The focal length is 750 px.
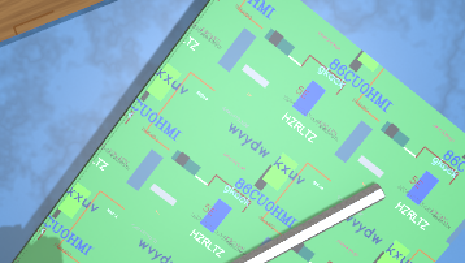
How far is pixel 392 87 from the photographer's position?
0.870ft

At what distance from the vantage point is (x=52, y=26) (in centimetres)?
26.8

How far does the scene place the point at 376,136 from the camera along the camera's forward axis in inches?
10.49

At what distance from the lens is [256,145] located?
262 millimetres

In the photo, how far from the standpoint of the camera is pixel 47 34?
0.880 ft

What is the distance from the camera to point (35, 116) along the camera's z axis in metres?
0.271

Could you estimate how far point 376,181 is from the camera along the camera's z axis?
10.57 inches
